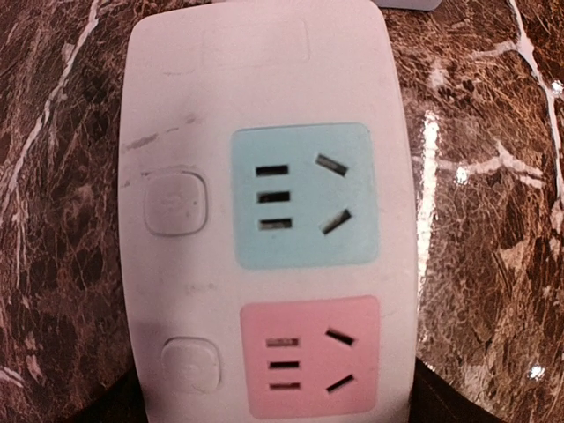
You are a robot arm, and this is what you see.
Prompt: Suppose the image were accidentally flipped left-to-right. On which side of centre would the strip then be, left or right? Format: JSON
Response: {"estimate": "right"}

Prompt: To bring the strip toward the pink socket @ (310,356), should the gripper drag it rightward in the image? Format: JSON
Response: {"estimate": "yes"}

